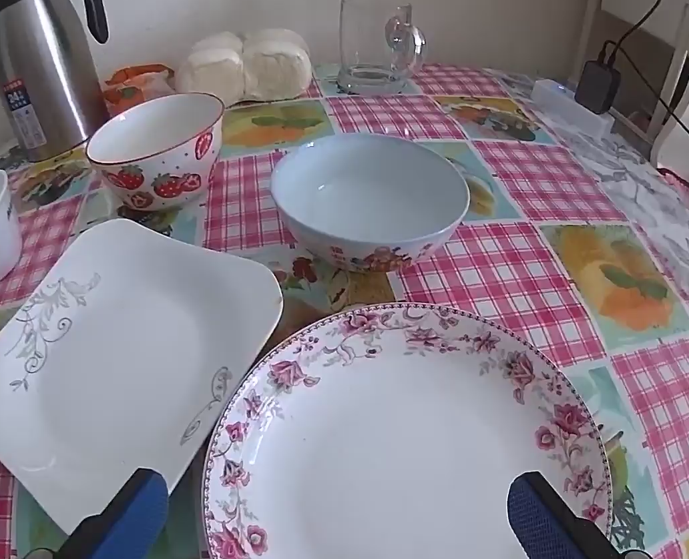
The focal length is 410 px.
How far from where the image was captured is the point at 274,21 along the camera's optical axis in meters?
0.507

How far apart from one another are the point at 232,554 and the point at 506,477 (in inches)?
5.10

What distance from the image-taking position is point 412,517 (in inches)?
6.14

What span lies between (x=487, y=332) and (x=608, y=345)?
0.105m

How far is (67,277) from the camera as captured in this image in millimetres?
227

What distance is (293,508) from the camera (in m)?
0.156

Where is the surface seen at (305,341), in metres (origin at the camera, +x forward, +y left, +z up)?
(0.190, 0.018, -0.029)

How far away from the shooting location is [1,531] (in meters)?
0.132

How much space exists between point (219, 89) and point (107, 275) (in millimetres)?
262

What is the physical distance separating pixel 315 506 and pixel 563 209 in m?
0.306

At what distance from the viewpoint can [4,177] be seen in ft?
0.840

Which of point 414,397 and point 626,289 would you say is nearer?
point 414,397

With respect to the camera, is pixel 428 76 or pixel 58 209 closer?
pixel 58 209

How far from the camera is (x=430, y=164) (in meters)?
0.259

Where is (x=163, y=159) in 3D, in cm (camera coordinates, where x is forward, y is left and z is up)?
(25.5, 12.1, 8.6)

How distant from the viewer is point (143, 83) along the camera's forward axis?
407mm

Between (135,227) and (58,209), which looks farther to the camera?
(58,209)

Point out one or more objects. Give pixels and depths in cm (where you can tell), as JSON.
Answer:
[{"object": "glass mug", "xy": [377, 45]}, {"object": "steel thermos jug", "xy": [39, 56]}, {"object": "pale blue bowl", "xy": [370, 199], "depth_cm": 26.5}, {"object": "strawberry bowl", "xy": [157, 148]}, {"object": "square white plate", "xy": [121, 341], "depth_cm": 21.3}]
